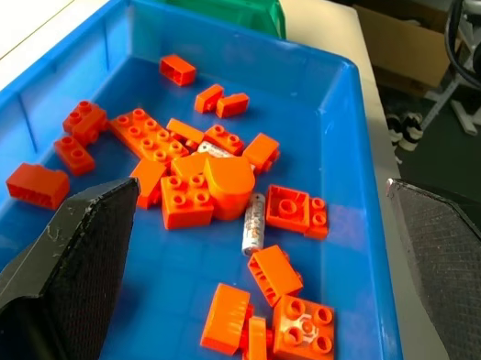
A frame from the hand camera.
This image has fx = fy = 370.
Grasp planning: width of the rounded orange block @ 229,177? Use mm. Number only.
28
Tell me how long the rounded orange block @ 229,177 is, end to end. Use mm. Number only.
41
